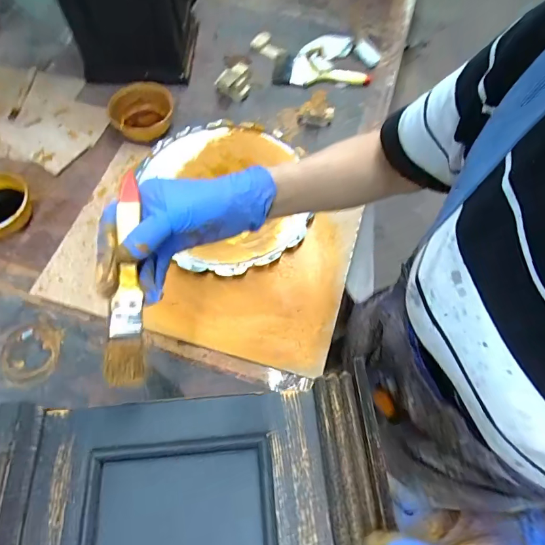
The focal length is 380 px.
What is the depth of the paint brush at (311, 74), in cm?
78.5
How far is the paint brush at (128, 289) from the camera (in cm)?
28.4
